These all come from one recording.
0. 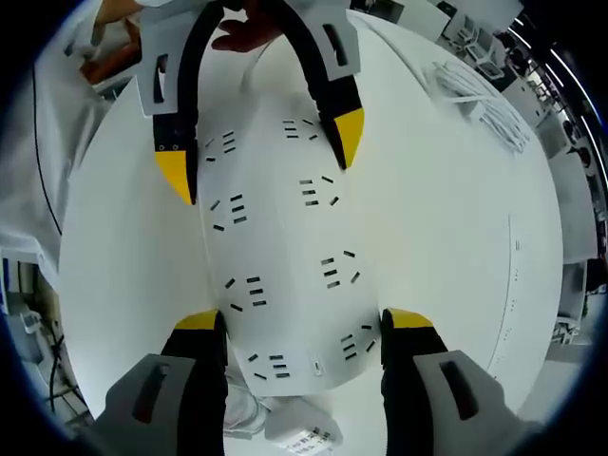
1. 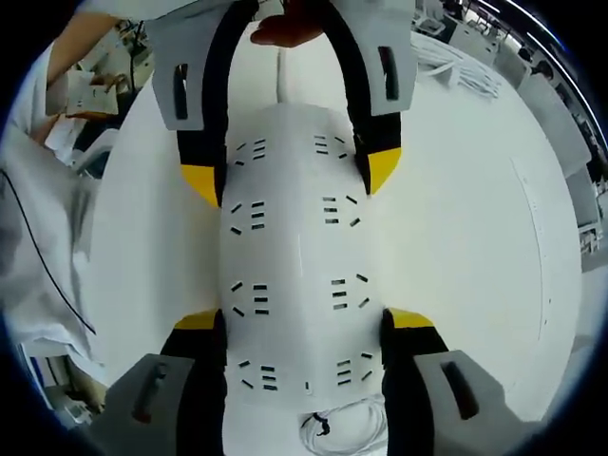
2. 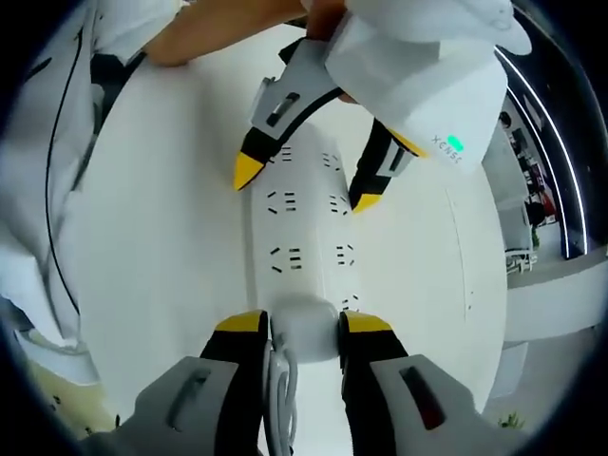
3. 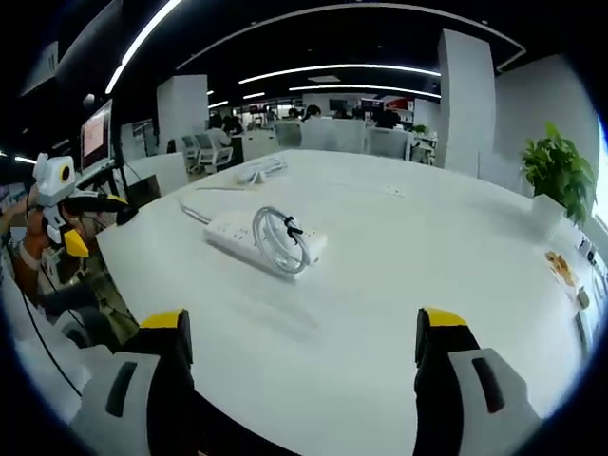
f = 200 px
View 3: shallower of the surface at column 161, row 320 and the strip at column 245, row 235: The surface at column 161, row 320
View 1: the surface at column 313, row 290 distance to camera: 0.095m
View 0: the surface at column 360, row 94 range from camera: 0.165m
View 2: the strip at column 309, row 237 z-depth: 0.149m
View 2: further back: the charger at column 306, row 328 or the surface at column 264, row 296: The surface at column 264, row 296
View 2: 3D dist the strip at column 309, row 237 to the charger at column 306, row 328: 0.072m
